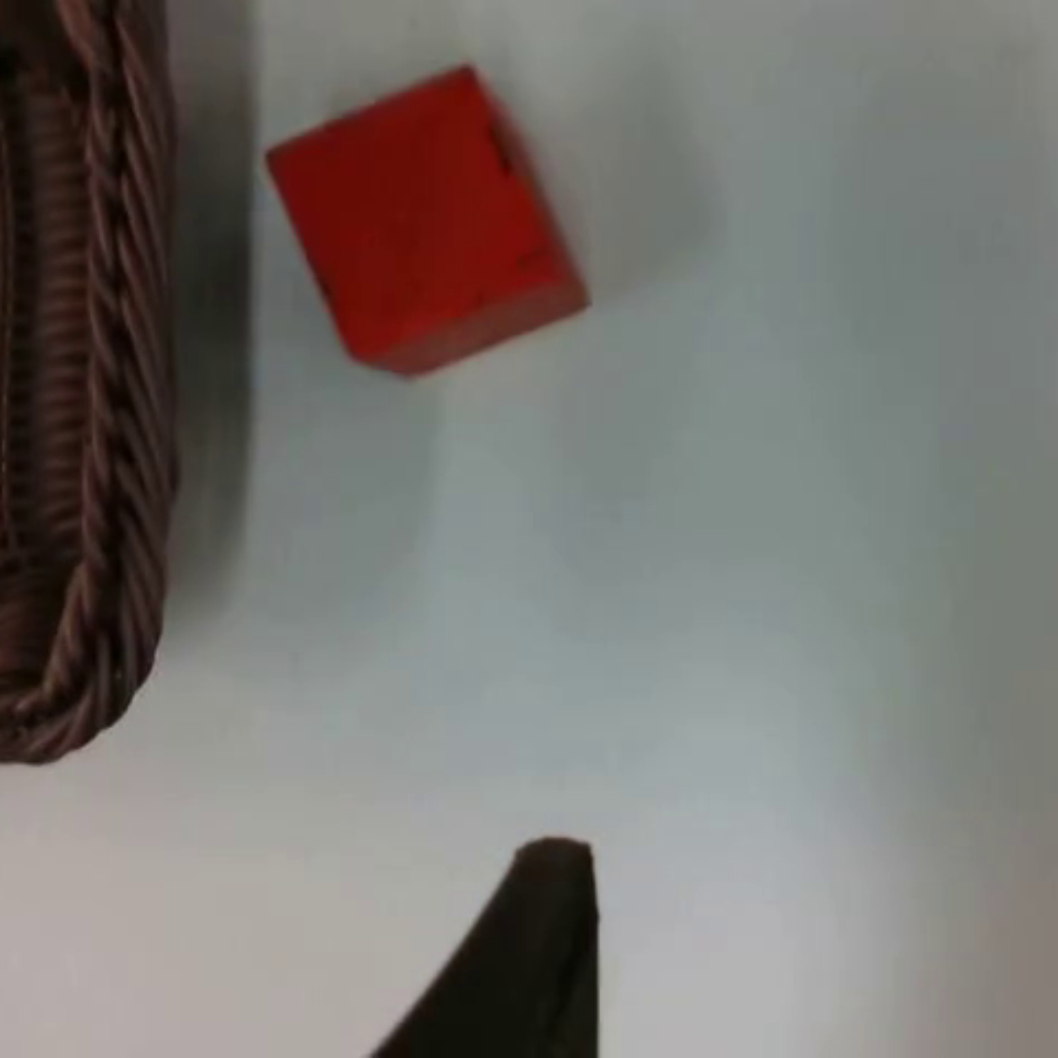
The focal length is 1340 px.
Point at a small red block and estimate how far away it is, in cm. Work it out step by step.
Location: (424, 221)
Edges: (318, 277), (534, 182)
Span in the image = sqrt((534 - 318)**2 + (277 - 182)**2) = 236 px
Actual span ~ 4.9 cm
Depth = focal length * actual span / span in the image = 1340 * 4.9 / 236 = 27.8 cm
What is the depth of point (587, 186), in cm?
32.3
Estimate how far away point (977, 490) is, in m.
0.316
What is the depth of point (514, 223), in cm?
27.6
